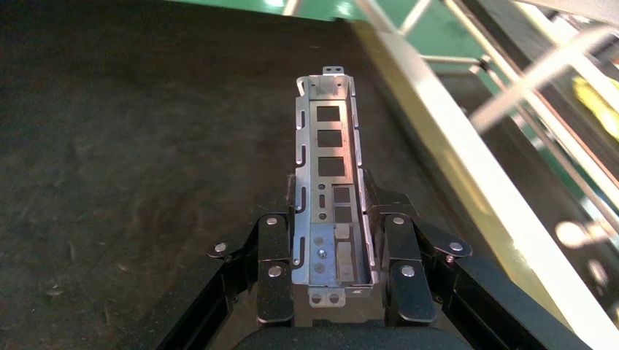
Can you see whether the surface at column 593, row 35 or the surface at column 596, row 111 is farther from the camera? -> The surface at column 596, row 111.
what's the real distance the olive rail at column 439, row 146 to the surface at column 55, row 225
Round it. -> About 43 cm.
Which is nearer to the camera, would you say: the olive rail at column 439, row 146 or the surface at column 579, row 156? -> The olive rail at column 439, row 146.
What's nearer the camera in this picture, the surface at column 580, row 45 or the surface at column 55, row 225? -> The surface at column 55, row 225.
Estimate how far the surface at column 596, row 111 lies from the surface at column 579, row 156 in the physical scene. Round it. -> About 12 cm.
